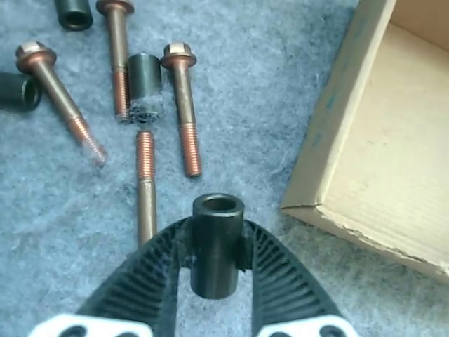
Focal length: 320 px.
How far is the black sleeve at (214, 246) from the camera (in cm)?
12.4
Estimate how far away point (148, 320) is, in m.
0.077
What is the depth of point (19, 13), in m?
0.180
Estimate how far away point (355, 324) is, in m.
0.181
